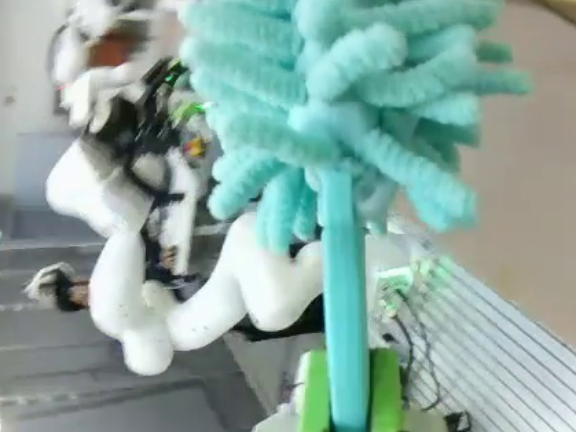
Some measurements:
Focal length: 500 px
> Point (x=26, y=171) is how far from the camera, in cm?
594 centimetres
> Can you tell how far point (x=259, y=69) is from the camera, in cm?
11 centimetres
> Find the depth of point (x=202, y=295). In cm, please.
105 centimetres
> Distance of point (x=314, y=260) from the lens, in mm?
1004 millimetres
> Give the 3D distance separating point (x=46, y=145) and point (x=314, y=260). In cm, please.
598 centimetres
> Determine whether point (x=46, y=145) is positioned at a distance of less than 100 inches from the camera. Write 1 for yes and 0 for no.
0
